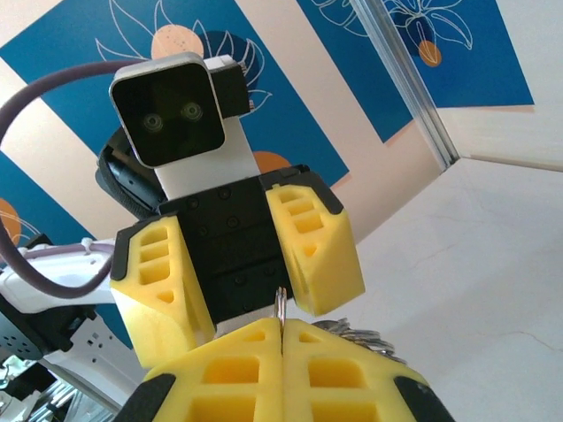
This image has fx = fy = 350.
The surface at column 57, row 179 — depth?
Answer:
Roughly 68.6cm from the viewpoint.
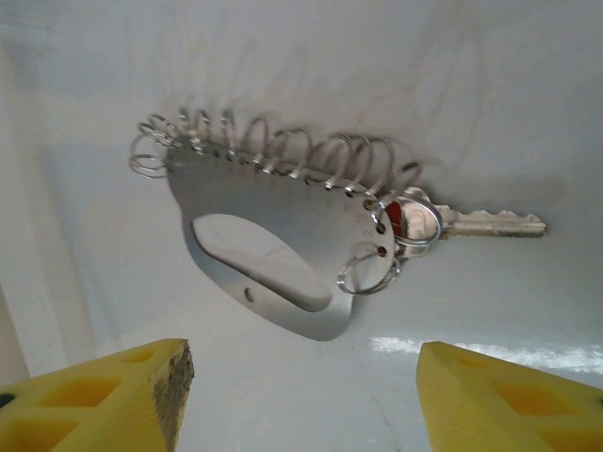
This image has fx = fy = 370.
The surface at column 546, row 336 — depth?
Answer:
Roughly 11.4cm from the viewpoint.
